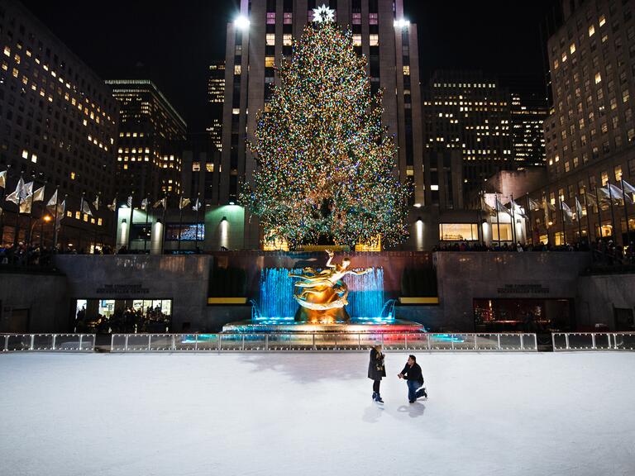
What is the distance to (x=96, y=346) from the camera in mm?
16547

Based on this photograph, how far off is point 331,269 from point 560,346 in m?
11.5

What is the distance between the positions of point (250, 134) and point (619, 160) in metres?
54.0

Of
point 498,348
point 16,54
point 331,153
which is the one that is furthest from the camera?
point 16,54

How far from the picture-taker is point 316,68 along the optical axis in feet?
115

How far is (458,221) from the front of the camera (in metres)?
51.1

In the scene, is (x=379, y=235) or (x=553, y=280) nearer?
(x=553, y=280)

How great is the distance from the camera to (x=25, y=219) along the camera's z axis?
7200cm

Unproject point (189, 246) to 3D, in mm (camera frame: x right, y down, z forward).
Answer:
(-16569, 1126, 50688)

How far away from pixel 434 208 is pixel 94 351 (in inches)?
1621

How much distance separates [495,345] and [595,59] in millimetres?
78817

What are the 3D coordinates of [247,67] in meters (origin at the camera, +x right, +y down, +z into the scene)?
(-9.77, -23.88, 54.66)

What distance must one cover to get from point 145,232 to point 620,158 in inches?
2697

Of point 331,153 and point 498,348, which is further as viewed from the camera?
point 331,153

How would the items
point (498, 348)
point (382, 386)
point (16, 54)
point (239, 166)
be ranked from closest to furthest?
point (382, 386), point (498, 348), point (239, 166), point (16, 54)

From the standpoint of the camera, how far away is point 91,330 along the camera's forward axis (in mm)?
25922

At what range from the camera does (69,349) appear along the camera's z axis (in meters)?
16.4

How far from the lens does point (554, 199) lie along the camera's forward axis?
71.4m

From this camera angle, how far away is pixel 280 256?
93.1ft

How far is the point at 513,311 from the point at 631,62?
57702 mm

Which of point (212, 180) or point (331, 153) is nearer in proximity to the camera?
point (331, 153)

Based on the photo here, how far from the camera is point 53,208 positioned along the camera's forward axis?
28234 mm

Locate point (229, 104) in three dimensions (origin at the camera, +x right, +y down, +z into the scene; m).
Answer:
(-12.33, -18.70, 54.72)
